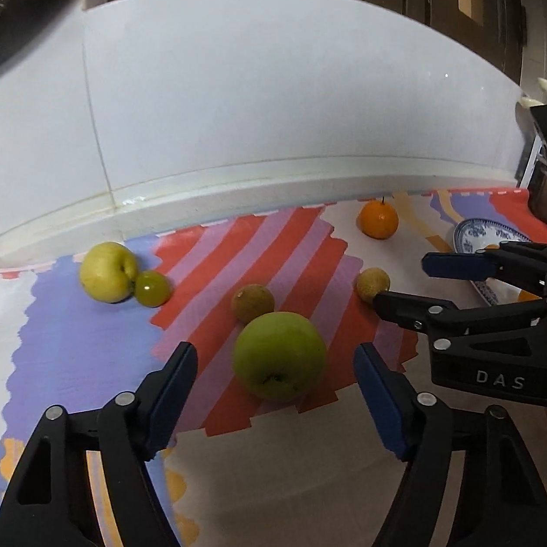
Given the green apple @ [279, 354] and the small green fruit @ [153, 289], the object that is smaller in reality is the small green fruit.
The side of the image the green apple must move toward to reach the small green fruit @ [153, 289] is the left.
Distance to the camera of the green apple, compared with the small green fruit @ [153, 289]: closer.
Considering only the image's vertical axis, the way the orange @ [378, 220] lies from the green apple is up.
The side of the image the orange @ [378, 220] must move toward to reach the green apple is the left.
the depth move for the orange @ [378, 220] to reach the green apple, relative to the camera, is closer
